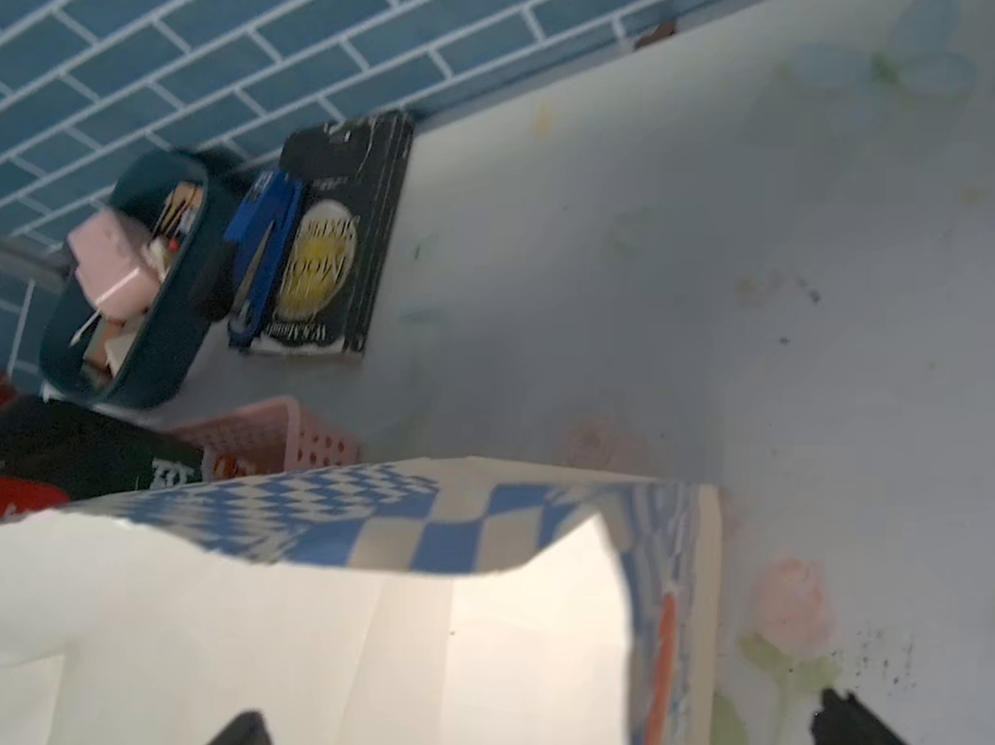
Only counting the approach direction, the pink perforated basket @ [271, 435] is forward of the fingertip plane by 0.36 meters.
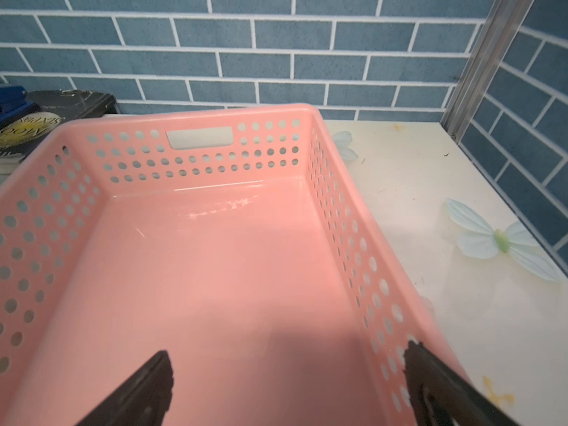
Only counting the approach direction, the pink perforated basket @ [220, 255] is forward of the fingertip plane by 0.13 meters.
